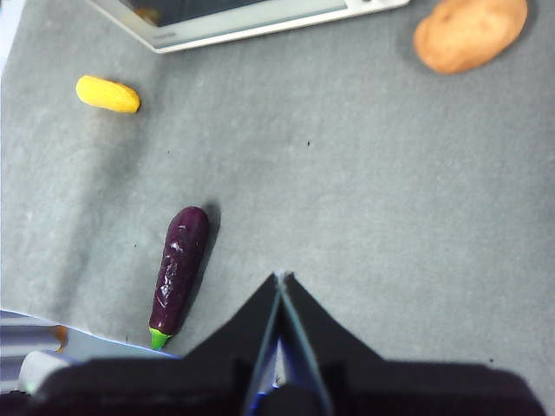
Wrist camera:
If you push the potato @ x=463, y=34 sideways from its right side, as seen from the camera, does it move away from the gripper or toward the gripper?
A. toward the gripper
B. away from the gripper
A

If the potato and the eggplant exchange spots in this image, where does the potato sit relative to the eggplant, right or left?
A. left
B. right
A

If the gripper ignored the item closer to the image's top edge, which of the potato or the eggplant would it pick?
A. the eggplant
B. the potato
A

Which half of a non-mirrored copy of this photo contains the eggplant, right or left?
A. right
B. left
B

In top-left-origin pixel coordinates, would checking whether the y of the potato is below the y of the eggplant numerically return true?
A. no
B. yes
B

